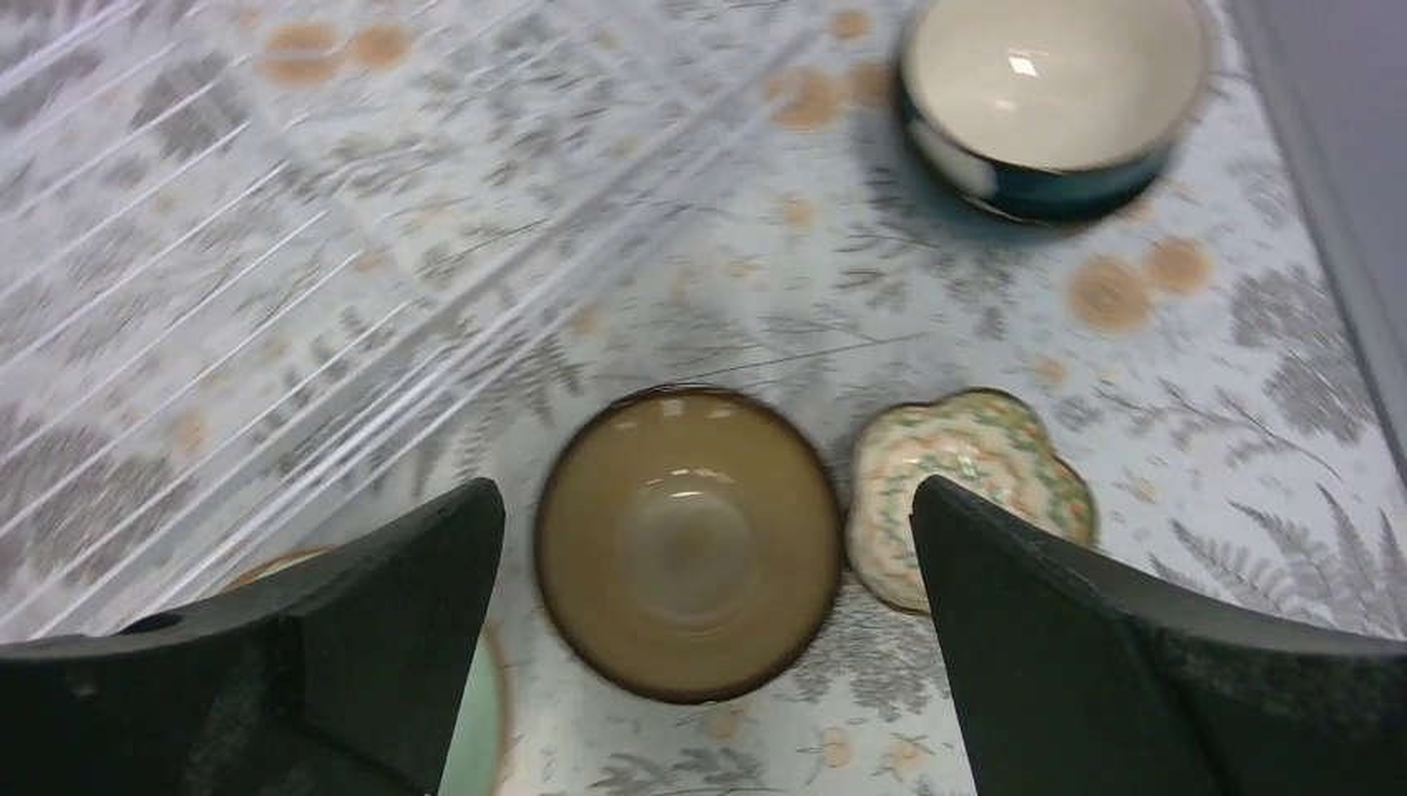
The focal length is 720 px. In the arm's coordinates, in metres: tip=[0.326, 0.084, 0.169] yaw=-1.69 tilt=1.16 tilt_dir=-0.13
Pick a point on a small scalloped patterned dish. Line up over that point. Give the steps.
Small scalloped patterned dish: pixel (969, 438)
Where the gripper would land: (707, 552)
Error right in the picture ≈ 0.111 m
Error up in the picture ≈ 0.047 m
Picture right, in the arm's axes = (cos(yaw), sin(yaw)) = (cos(-1.69), sin(-1.69)) = (-0.119, -0.993)
Picture up, in the arm's axes = (-sin(yaw), cos(yaw)) = (0.993, -0.119)
Move = error right × picture right + error up × picture up = 0.111 × (-0.119, -0.993) + 0.047 × (0.993, -0.119) = (0.033, -0.116) m
New position = tip + move = (0.326, 0.084) + (0.033, -0.116) = (0.359, -0.032) m
Length of the move = √(0.033² + (-0.116)²) = 0.121 m
Already lined up (within 0.02 m)? 0.121 ≥ 0.02, so no
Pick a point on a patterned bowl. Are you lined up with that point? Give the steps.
Patterned bowl: pixel (1052, 90)
Where the gripper would land: (707, 552)
Error right in the picture ≈ 0.142 m
Error up in the picture ≈ 0.180 m
Picture right, in the arm's axes = (cos(yaw), sin(yaw)) = (cos(-1.69), sin(-1.69)) = (-0.119, -0.993)
Picture up, in the arm's axes = (-sin(yaw), cos(yaw)) = (0.993, -0.119)
Move = error right × picture right + error up × picture up = 0.142 × (-0.119, -0.993) + 0.180 × (0.993, -0.119) = (0.162, -0.162) m
New position = tip + move = (0.326, 0.084) + (0.162, -0.162) = (0.488, -0.078) m
Length of the move = √(0.162² + (-0.162)²) = 0.229 m
Lined up (within 0.02 m)? 0.229 ≥ 0.02, so no
